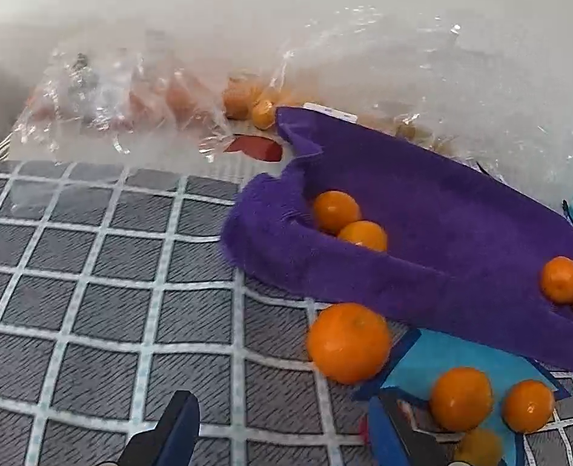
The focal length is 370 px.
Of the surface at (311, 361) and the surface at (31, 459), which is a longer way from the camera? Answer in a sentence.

Comparing how far the surface at (311, 361) and the surface at (31, 459) are from the camera, the farther is the surface at (311, 361).

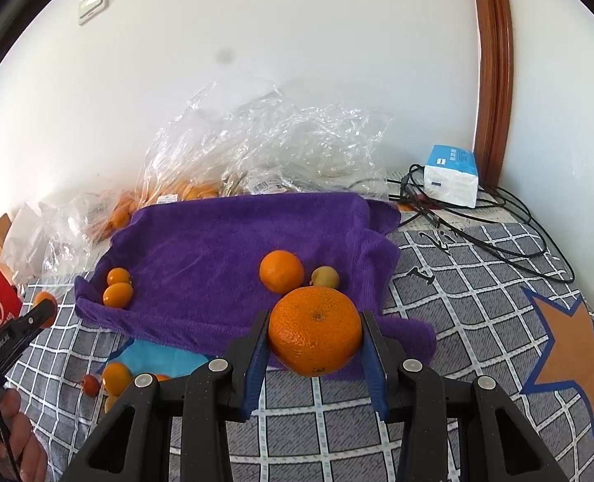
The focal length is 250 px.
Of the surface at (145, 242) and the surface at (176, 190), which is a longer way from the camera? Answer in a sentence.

Comparing how far the surface at (145, 242) and the surface at (176, 190) are from the camera, the farther is the surface at (176, 190).

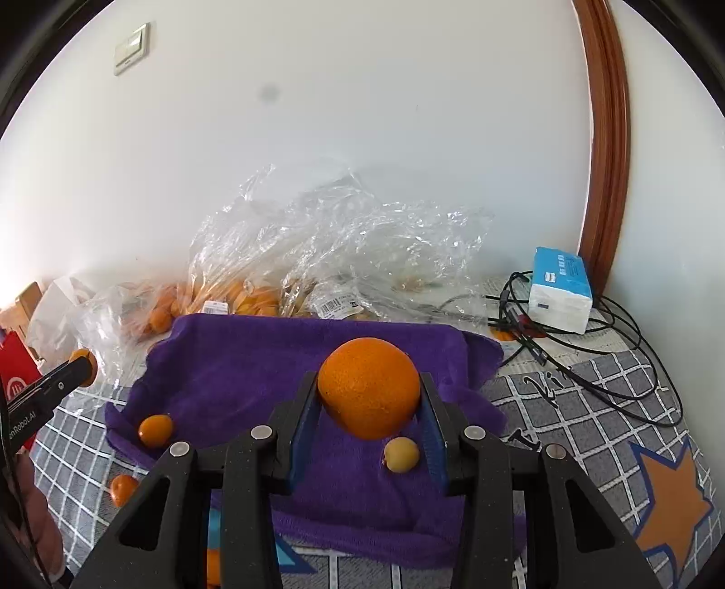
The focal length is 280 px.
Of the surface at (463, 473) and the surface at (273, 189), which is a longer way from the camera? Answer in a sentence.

Comparing how far the surface at (463, 473) and the surface at (273, 189) are from the camera, the farther is the surface at (273, 189).

